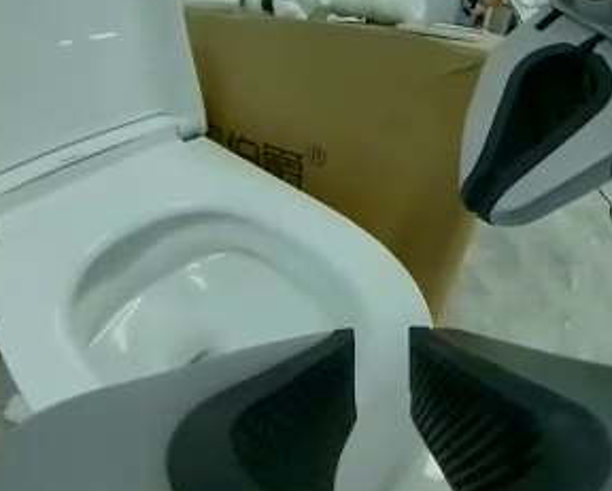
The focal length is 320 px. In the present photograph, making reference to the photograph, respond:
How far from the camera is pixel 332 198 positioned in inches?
19.33

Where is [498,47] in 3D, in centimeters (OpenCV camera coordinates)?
(9.7, -10.0, 12.4)

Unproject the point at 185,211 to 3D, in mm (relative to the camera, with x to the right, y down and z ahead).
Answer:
(-159, -41, 427)

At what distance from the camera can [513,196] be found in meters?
0.111

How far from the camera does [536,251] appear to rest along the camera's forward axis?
913mm

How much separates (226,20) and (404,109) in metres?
0.313

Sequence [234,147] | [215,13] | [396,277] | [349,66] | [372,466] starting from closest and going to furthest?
[372,466]
[396,277]
[349,66]
[215,13]
[234,147]

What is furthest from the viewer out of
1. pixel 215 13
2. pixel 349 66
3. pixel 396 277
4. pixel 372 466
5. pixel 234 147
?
pixel 234 147

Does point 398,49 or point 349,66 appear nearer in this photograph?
point 398,49

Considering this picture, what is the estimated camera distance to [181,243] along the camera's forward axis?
46.7 centimetres

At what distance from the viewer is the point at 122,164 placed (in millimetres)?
440

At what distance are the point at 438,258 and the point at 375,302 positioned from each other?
0.715 feet

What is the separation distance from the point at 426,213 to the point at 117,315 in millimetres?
444

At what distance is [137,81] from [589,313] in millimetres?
1202

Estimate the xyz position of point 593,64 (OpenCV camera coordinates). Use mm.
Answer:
(121, -73, 87)

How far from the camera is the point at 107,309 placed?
0.415m

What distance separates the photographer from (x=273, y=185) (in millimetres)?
424

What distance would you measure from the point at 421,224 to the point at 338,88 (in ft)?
0.737

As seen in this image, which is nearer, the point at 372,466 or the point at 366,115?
the point at 372,466

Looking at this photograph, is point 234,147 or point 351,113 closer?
point 351,113

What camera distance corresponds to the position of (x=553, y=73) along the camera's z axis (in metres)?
0.110

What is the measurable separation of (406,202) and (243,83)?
0.311 m

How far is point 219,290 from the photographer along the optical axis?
503 millimetres
